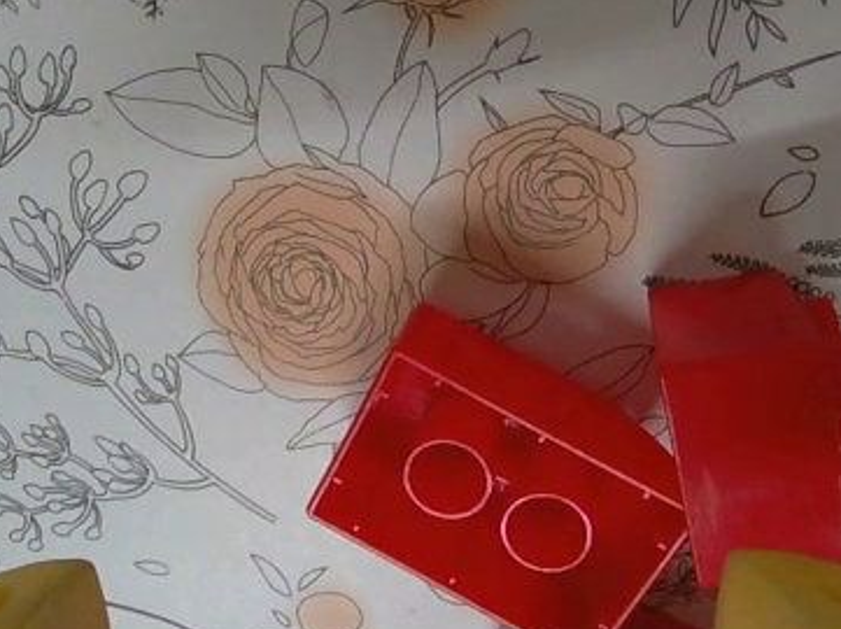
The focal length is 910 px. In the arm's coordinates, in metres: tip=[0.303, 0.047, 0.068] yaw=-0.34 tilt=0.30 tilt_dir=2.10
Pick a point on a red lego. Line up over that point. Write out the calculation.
Red lego: at (490, 474)
Where the gripper would land: (469, 434)
Offset right in the image ≈ 0.004 m
Offset up in the image ≈ -0.005 m
Image right, in the arm's axes = (cos(yaw), sin(yaw)) = (cos(-0.34), sin(-0.34)) = (0.943, -0.333)
Image up, in the arm's axes = (-sin(yaw), cos(yaw)) = (0.333, 0.943)
Move = offset right · image right + offset up · image up = 0.004 · (0.943, -0.333) + (-0.005) · (0.333, 0.943) = (0.002, -0.006) m
New position = tip + move = (0.303, 0.047) + (0.002, -0.006) = (0.305, 0.041) m
Distance to move = √(0.002² + (-0.006)²) = 0.006 m
Lined up before moving (within 0.02 m)? 0.006 < 0.02, so yes
